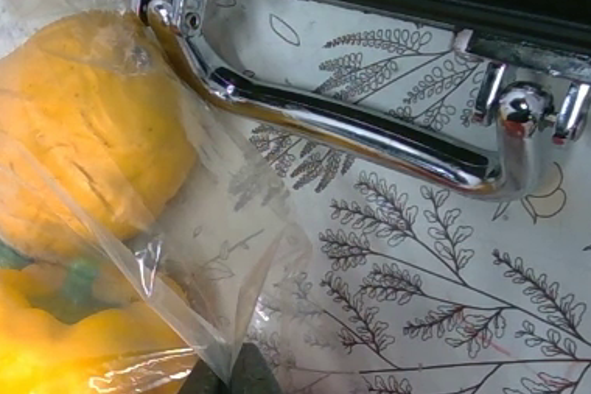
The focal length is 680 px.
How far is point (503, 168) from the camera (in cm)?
14.1
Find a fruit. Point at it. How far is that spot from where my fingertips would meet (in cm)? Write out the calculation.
Where the fingertips would meet: at (233, 360), depth ~ 14.9 cm
Fruit: at (72, 117), depth ~ 17.2 cm
Forward = object depth - fingertip depth = 17.2 - 14.9 = 2.3 cm
Right of the fingertips ~ -4.1 cm
Down from the fingertips ~ -5.9 cm
Total distance = sqrt(forward**2 + right**2 + down**2) = sqrt(2.3**2 + (-4.1)**2 + (-5.9)**2) = 7.5 cm
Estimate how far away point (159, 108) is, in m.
0.176
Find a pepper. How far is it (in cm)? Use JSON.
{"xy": [53, 386], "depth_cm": 15.4}
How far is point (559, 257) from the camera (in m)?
0.153
